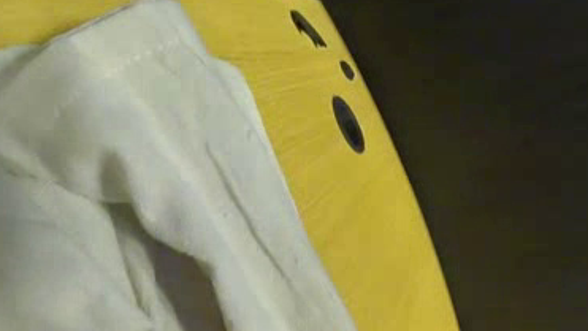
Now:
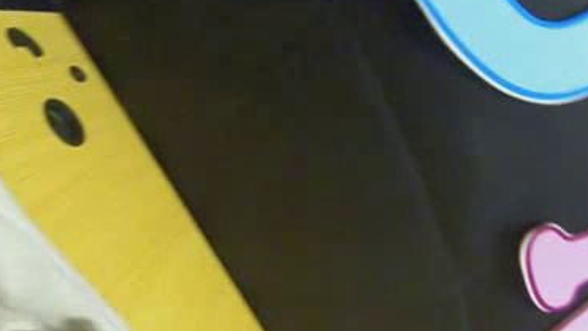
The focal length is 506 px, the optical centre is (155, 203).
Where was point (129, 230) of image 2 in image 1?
[399, 253]
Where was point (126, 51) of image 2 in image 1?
[394, 54]
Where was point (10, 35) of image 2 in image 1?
[293, 18]
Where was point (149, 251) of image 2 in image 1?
[411, 277]
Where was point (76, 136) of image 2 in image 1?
[358, 142]
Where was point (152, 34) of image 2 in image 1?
[436, 40]
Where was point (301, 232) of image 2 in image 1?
[548, 272]
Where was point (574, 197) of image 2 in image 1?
out of view
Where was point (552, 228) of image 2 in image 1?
out of view
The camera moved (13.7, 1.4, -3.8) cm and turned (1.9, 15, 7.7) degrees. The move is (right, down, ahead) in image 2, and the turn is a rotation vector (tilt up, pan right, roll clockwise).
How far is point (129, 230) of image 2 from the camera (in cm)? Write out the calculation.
In image 1: (399, 253)
Lens distortion: too large to triangulate
Depth ≈ 49.9 cm
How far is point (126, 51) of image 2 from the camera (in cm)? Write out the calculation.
In image 1: (394, 54)
Lens distortion: too large to triangulate
Depth ≈ 56.9 cm
